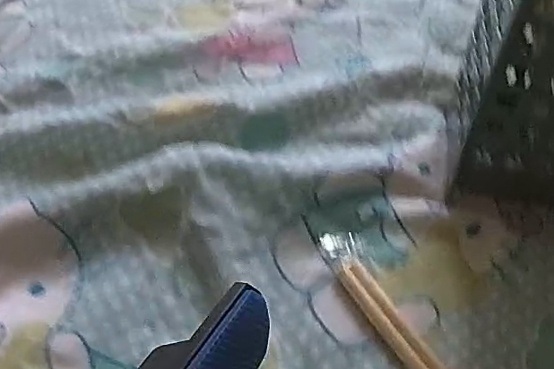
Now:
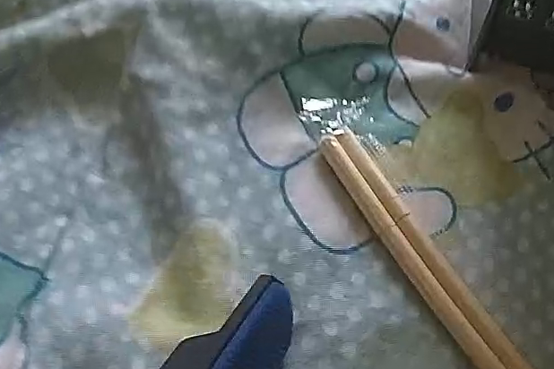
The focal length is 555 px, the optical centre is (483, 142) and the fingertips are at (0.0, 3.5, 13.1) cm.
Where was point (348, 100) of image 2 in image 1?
[353, 233]
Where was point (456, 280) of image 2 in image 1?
[440, 365]
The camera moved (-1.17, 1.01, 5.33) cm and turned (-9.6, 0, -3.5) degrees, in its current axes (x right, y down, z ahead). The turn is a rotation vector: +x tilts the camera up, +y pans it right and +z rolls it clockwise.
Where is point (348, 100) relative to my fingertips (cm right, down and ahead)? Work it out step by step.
In image 1: (353, 233)
Lens distortion: too large to triangulate
Depth: about 15.8 cm
Right of the camera = (x - centre x) * depth / focal length = (348 - 483) * 15.8 / 555 = -3.8 cm
Down from the camera = (y - centre y) * depth / focal length = (100 - 142) * 15.8 / 555 = -1.2 cm
From the fingertips = (right, down, depth) - fingertips = (-3.8, -1.2, 15.8) - (0.0, 3.5, 13.1) = (-3.8, -4.7, 2.7) cm
Between the fingers? no
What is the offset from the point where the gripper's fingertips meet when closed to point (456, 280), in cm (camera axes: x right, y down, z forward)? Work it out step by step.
In image 1: (440, 365)
Lens distortion: too large to triangulate
Depth: about 13.6 cm
Right of the camera = (x - centre x) * depth / focal length = (456 - 483) * 13.6 / 555 = -0.7 cm
Down from the camera = (y - centre y) * depth / focal length = (280 - 142) * 13.6 / 555 = 3.4 cm
From the fingertips = (right, down, depth) - fingertips = (-0.7, 3.4, 13.6) - (0.0, 3.5, 13.1) = (-0.7, -0.1, 0.5) cm
Between the fingers? maybe
